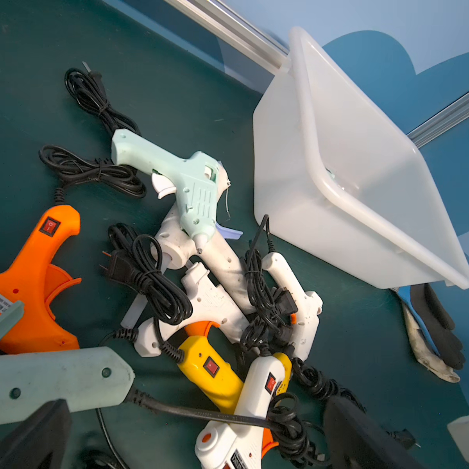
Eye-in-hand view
- Robot self-check: advance 0.13 m in gripper direction; still short of the orange gun @ [34, 280]? Return a boolean.
- False
- Horizontal alignment with the orange gun @ [34, 280] requires moving which way, left or right?
- Left
